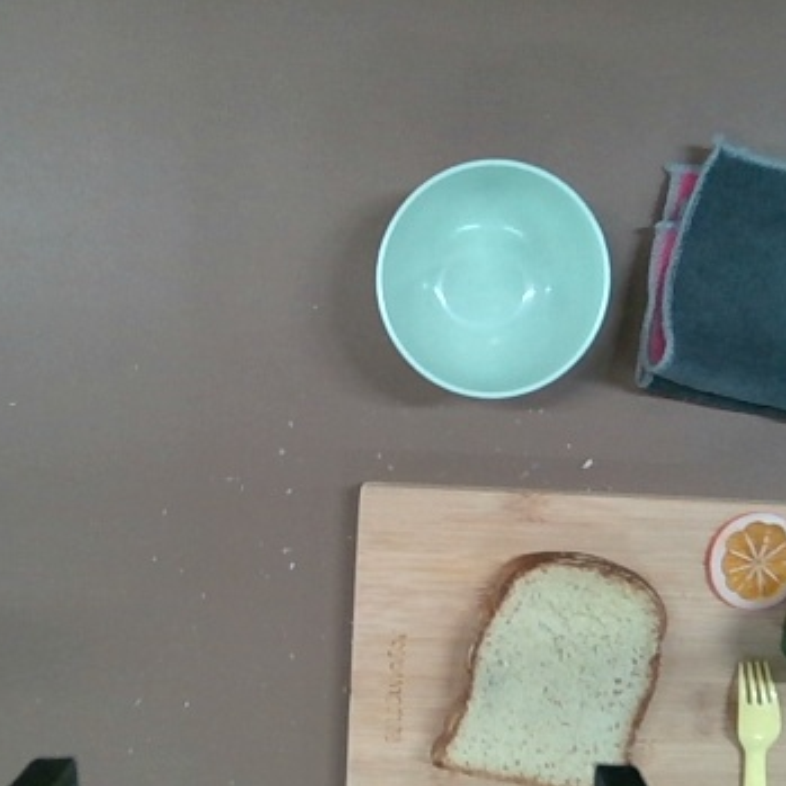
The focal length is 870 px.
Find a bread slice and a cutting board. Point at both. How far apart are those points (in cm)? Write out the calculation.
Bread slice: at (564, 661), depth ≈ 50.2 cm
Cutting board: at (433, 543), depth ≈ 50.5 cm
Gap in the image plane ≈ 10.1 cm
Depth gap = 50.5 − 50.2 = 0.3 cm
Total distance = √(gap in the image plane² + depth gap²) = √(10.1² + 0.3²) = 10.1 cm
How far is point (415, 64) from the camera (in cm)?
48.0
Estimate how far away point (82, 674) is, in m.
0.53
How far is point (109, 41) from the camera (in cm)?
47.5
